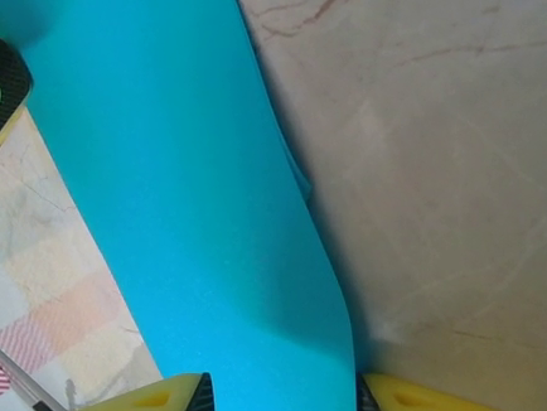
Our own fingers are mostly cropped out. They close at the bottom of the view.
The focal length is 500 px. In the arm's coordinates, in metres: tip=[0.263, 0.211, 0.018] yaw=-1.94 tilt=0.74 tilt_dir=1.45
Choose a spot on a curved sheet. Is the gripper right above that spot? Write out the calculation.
Curved sheet: pixel (116, 4)
Spot straight below the gripper: (314, 364)
Gap right in the image ≈ -0.045 m
Gap up in the image ≈ 0.062 m
Image right, in the arm's axes = (cos(yaw), sin(yaw)) = (cos(-1.94), sin(-1.94)) = (-0.361, -0.933)
Image up, in the arm's axes = (-sin(yaw), cos(yaw)) = (0.933, -0.361)
Move = gap right · image right + gap up · image up = -0.045 · (-0.361, -0.933) + 0.062 · (0.933, -0.361) = (0.074, 0.020) m
New position = tip + move = (0.263, 0.211) + (0.074, 0.020) = (0.337, 0.231) m
Length of the move = √(0.074² + 0.020²) = 0.077 m
Lined up (within 0.02 m)? 0.077 ≥ 0.02, so no
